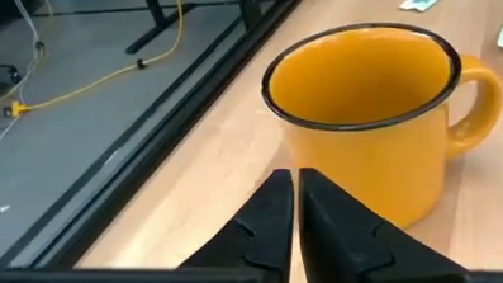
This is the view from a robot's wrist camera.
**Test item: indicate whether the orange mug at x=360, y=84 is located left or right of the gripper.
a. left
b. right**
b

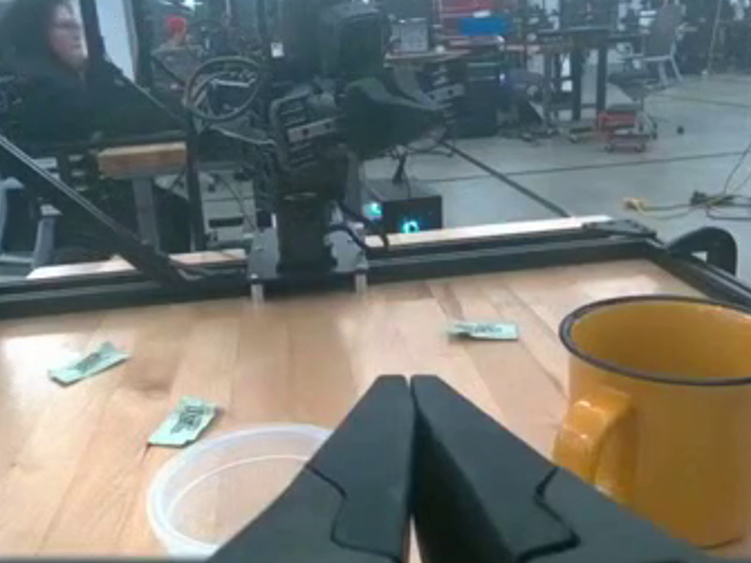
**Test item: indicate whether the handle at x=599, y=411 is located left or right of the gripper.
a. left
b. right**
b

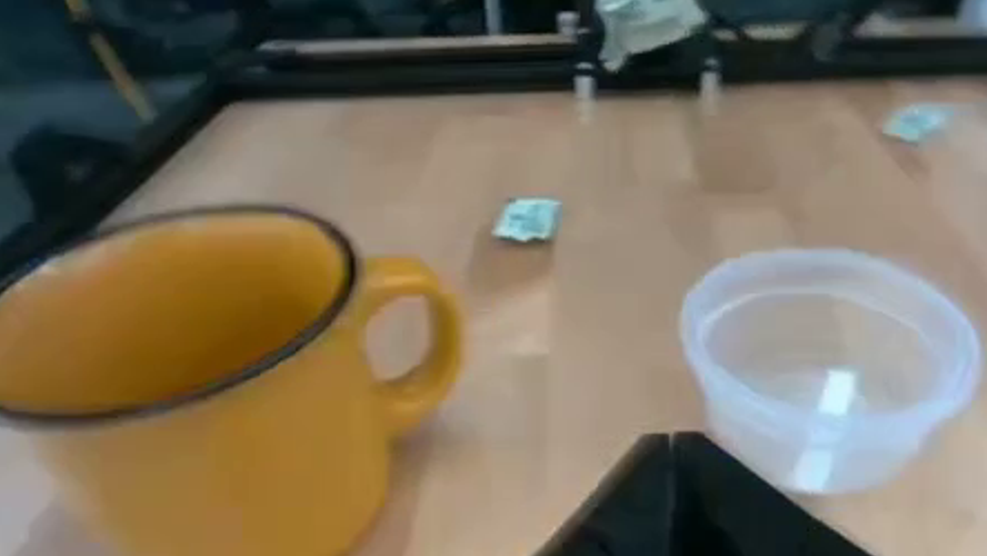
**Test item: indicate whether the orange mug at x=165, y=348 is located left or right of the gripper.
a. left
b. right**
a

